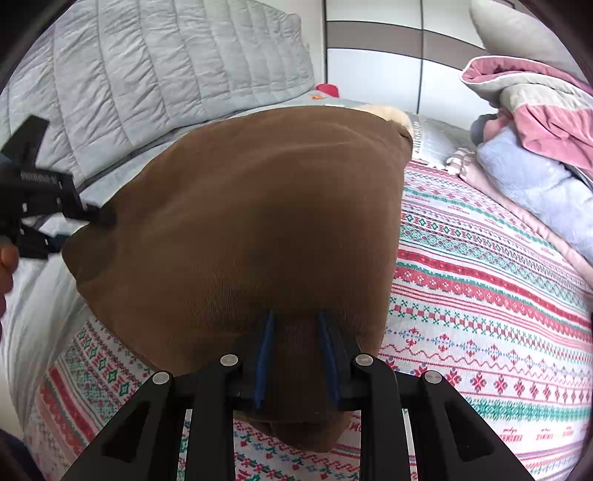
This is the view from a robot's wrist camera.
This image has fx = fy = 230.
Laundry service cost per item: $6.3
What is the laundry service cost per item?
$6.3
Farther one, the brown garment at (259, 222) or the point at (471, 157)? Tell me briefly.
My answer is the point at (471, 157).
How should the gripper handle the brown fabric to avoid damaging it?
Grip it gently and avoid pulling hard.
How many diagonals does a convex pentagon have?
Five
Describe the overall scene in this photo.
A gripper's dark jaws are at a large piece of brown fabric held up above a bed, and another black gripper holds it at the left. The bed has a patterned sheet with red and green bands, and a grey quilted surface stands behind it. Folded pink, grey and blue bedding is piled at the right.
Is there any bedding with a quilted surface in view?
Yes, a grey quilted one.
